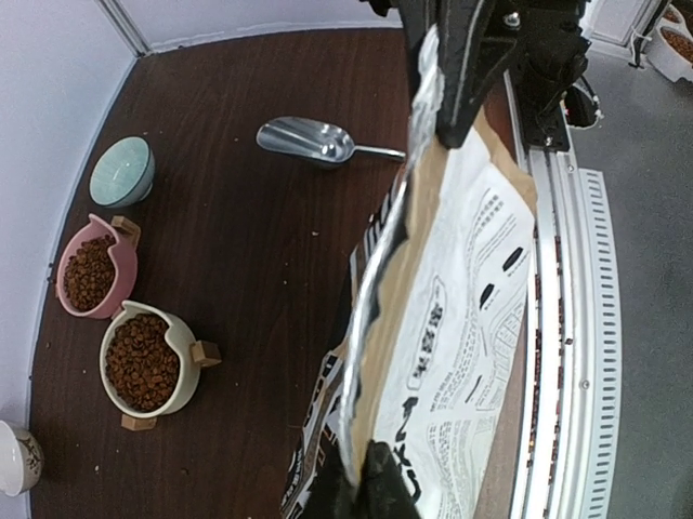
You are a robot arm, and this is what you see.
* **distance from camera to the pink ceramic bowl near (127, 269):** 398 mm.
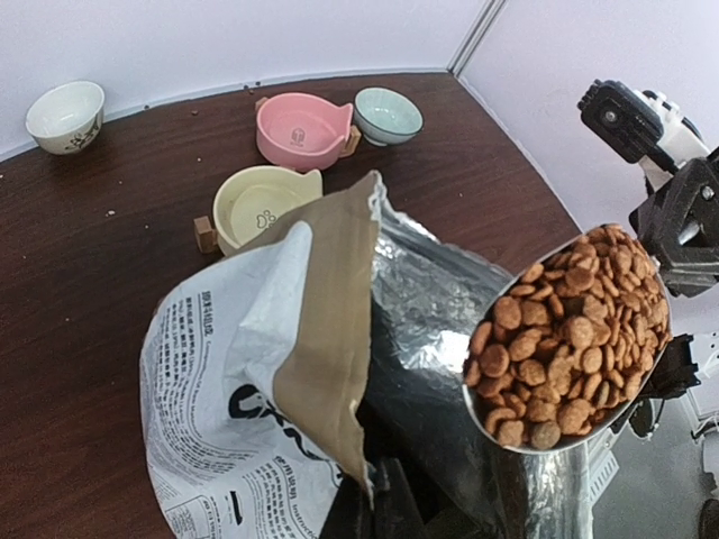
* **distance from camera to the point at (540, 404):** 93 mm.
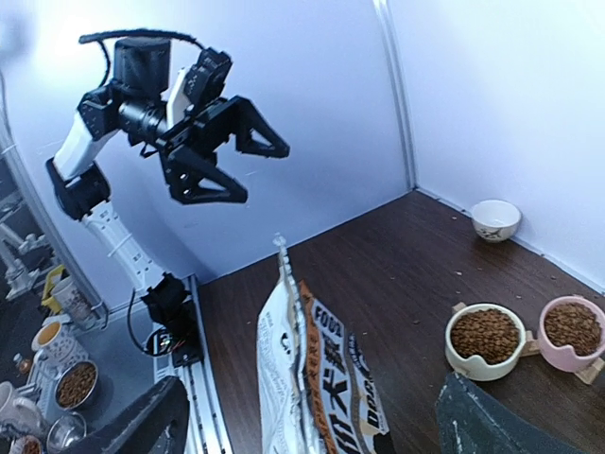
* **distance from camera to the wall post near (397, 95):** 858 mm.
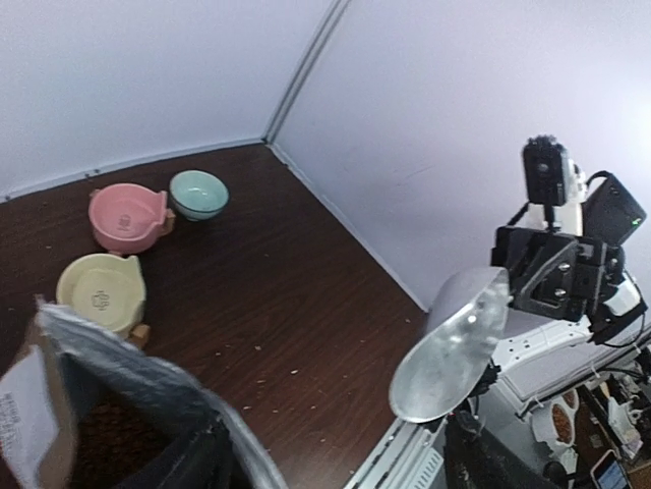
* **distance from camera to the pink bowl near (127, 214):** 509 mm.
